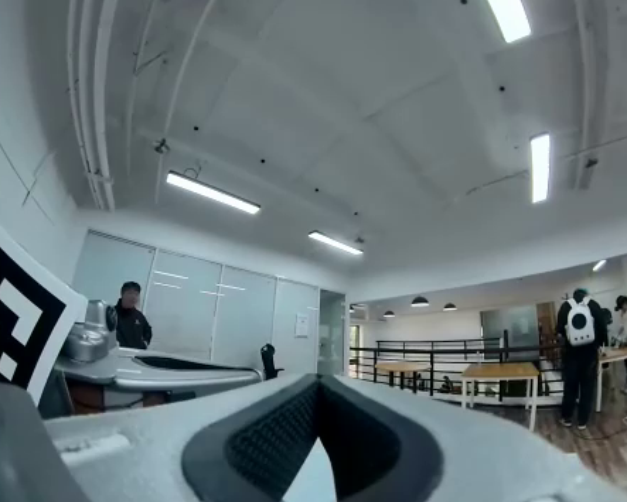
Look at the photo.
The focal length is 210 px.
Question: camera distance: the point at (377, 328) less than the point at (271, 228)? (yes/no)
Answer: no

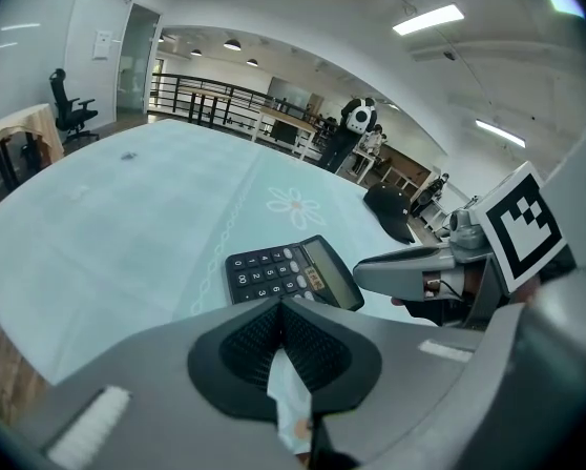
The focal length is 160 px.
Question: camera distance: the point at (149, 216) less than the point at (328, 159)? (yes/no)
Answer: yes

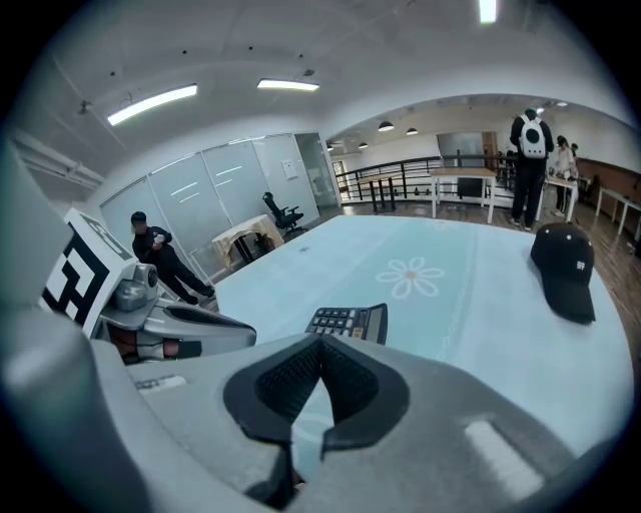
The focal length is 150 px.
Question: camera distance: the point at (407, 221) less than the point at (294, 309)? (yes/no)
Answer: no

